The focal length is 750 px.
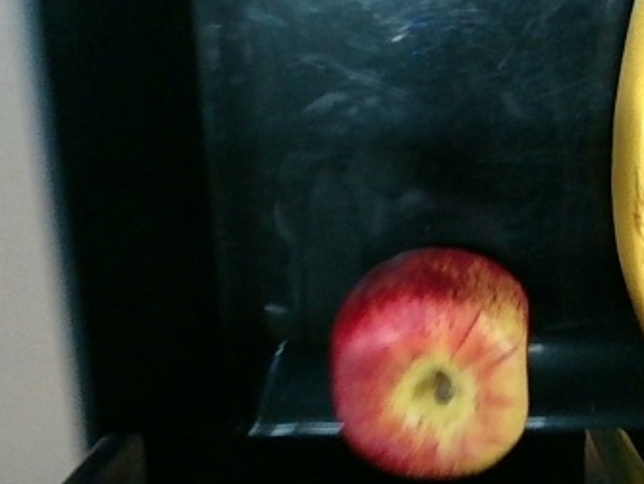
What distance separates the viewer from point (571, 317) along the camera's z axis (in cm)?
28.0

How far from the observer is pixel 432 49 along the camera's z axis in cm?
25.5

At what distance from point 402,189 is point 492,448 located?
0.312 feet

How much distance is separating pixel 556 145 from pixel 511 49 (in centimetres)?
3.9

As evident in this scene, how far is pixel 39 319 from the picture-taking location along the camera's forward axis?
0.31 metres

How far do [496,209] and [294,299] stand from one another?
0.275 feet

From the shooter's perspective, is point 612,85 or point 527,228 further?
point 527,228

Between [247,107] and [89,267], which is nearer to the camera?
[89,267]

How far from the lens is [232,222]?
28.4 centimetres

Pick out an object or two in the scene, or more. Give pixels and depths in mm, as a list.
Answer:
- apple (432,365): 224 mm

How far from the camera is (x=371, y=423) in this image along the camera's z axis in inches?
9.11

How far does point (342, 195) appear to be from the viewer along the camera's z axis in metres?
0.28

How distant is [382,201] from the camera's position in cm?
27.5

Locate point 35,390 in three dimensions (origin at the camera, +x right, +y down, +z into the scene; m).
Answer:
(-0.112, 0.058, 0.319)

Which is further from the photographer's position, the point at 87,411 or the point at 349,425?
the point at 349,425

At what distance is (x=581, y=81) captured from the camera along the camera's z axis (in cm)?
25.2

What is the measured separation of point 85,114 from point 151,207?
4.5cm

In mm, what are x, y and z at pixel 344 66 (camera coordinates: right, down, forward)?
(8, -62, 261)
